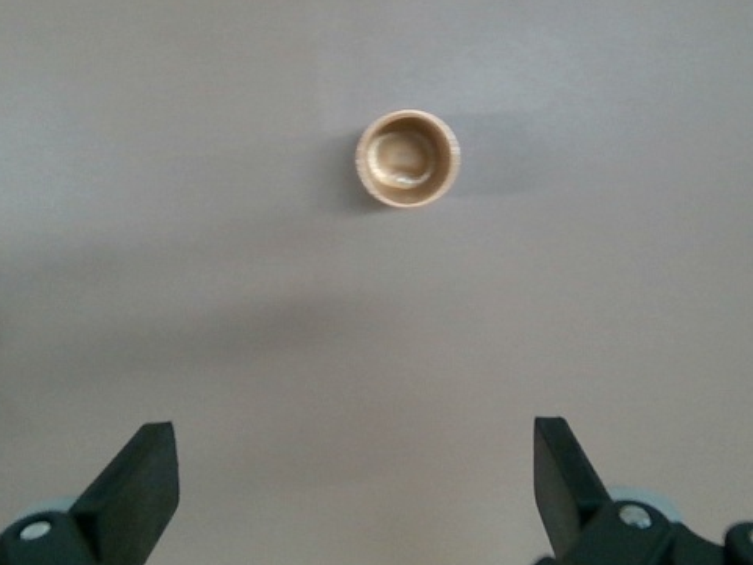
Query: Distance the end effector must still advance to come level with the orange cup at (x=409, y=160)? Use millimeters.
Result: About 443 mm.
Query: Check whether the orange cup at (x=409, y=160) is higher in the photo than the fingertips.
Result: Yes.
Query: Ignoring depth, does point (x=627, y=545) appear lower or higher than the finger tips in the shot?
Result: Lower.
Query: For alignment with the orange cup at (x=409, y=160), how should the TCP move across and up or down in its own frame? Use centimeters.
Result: Right: 2.7 cm, up: 5.7 cm.
